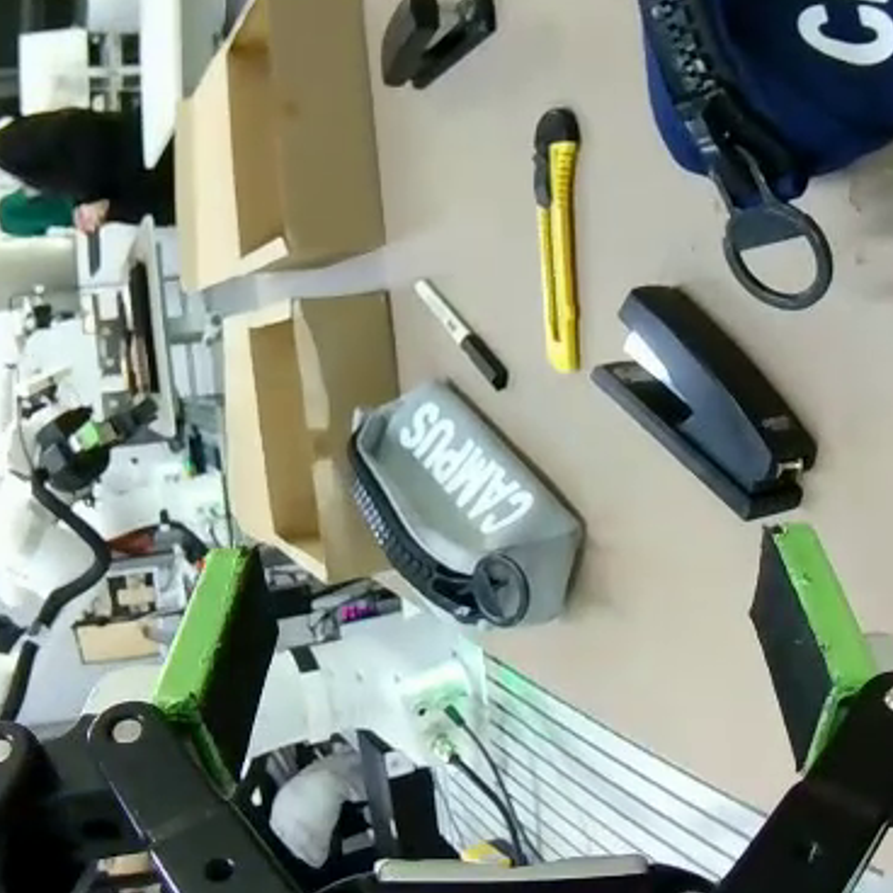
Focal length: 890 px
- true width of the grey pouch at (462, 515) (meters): 0.102
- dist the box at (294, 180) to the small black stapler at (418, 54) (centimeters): 19.1
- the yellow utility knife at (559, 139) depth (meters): 0.474
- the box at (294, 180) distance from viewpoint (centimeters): 71.3
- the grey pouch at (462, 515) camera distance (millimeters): 541
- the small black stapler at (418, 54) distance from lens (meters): 0.567
